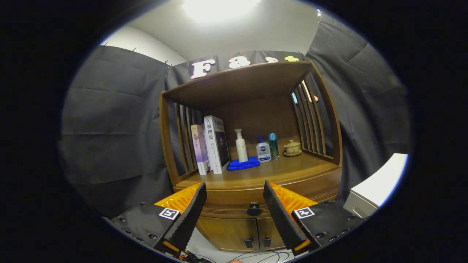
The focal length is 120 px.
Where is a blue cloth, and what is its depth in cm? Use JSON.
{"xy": [236, 165], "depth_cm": 52.7}
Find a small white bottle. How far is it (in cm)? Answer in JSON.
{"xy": [264, 154], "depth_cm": 55.9}
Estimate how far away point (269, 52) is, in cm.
106.9
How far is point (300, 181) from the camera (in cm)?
27.3
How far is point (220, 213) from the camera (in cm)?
29.8
